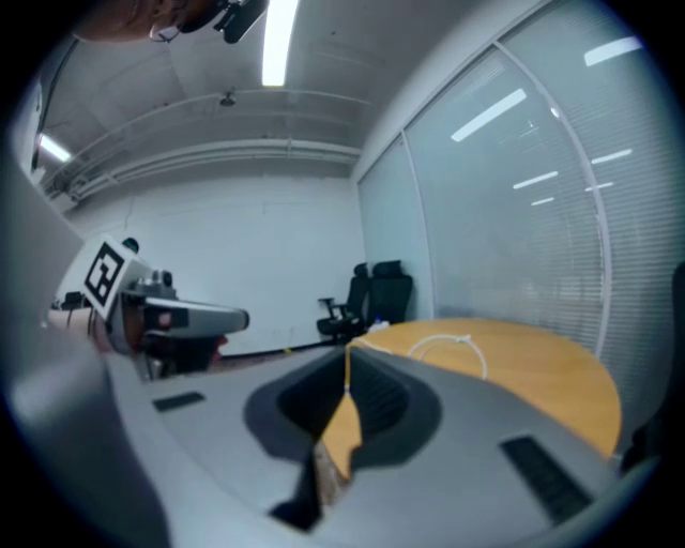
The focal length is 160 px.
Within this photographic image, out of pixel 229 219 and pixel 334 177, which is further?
pixel 334 177

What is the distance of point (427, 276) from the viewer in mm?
1216

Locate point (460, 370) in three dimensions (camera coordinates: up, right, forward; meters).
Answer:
(-0.322, 0.366, 0.399)

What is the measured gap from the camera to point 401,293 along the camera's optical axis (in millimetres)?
1378

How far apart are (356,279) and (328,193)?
1.350 metres

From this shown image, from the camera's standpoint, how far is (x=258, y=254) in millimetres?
1969

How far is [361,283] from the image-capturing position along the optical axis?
2004 mm

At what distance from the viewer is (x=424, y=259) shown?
1.234 meters

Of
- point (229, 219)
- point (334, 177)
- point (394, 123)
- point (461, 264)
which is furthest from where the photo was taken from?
point (334, 177)

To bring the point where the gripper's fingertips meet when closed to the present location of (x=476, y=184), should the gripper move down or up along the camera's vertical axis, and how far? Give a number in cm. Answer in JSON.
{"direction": "up", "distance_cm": 55.5}

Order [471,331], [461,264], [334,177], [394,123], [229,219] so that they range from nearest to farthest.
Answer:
[471,331] < [461,264] < [394,123] < [229,219] < [334,177]

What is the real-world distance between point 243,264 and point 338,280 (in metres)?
1.314

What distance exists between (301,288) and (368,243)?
42.70 inches

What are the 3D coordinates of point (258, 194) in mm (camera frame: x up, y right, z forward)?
(1061, -1225, 1975)

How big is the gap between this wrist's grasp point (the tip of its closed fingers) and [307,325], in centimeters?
221.8

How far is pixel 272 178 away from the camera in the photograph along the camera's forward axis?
2.032 metres

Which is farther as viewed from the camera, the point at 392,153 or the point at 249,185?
the point at 249,185

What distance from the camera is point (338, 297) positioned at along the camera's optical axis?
2.264 metres

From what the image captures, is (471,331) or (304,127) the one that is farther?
(304,127)

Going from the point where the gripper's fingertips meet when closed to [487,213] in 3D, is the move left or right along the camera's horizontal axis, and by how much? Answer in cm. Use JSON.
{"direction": "right", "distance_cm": 80.2}

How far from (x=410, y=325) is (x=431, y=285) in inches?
17.65

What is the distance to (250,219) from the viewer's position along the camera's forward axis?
194.4 cm

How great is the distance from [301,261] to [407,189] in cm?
153.8

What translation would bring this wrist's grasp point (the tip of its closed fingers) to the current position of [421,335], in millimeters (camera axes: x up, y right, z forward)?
(-275, 382, 621)

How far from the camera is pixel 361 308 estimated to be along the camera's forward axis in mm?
1852

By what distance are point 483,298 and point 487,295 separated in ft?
0.105

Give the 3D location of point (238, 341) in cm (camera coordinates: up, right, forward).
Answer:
(-98.1, -146.4, 184.2)
